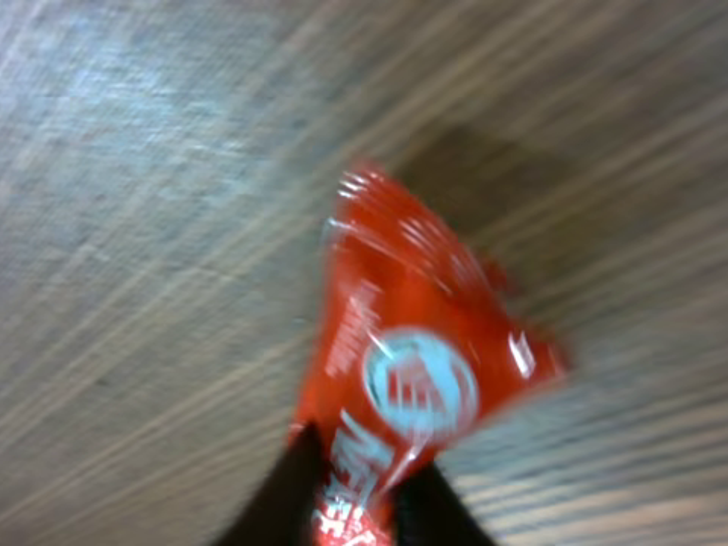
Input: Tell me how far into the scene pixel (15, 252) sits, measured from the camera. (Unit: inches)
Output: Depth: 4 in.
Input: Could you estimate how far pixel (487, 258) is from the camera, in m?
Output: About 0.07 m from the camera.
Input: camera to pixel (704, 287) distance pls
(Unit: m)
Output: Approximately 0.07 m.
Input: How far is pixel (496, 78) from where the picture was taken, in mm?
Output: Approximately 59 mm.
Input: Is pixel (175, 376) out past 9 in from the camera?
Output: No.
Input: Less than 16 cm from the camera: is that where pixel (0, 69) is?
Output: Yes.
